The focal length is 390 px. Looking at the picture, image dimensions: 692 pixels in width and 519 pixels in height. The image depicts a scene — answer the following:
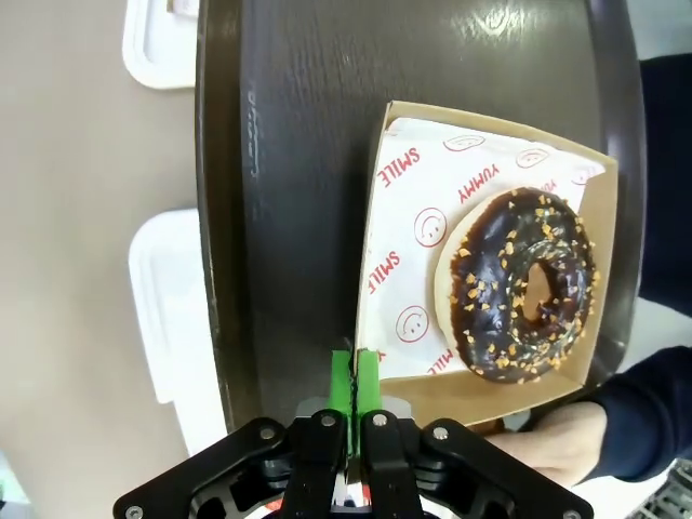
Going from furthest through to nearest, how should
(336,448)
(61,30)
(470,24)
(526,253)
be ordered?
(61,30)
(470,24)
(526,253)
(336,448)

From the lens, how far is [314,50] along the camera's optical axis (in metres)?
0.162

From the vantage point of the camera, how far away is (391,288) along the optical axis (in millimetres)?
164

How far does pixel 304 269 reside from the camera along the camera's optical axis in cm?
16.9

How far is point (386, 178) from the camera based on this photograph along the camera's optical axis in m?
0.153

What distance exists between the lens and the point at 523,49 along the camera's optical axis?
198 mm

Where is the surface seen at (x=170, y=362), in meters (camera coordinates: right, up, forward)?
(-0.169, -0.091, 0.342)

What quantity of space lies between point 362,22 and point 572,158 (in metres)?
0.124

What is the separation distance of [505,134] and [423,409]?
127 mm

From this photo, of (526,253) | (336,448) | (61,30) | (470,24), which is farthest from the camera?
(61,30)

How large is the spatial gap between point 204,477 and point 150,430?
364 mm

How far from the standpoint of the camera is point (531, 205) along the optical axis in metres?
0.152

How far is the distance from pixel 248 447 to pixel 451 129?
13.6cm

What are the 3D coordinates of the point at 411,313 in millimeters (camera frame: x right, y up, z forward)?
(28, -20, 168)

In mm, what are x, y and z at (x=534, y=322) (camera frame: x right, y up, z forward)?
(88, -26, 169)

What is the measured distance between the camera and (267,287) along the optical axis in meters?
0.163

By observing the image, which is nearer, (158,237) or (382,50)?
(382,50)

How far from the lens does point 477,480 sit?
8.3 cm

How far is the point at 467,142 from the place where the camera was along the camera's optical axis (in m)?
0.156

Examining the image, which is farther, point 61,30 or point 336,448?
point 61,30

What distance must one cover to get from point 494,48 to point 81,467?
1.863 feet

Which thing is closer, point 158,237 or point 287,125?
point 287,125

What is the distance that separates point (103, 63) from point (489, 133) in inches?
13.55
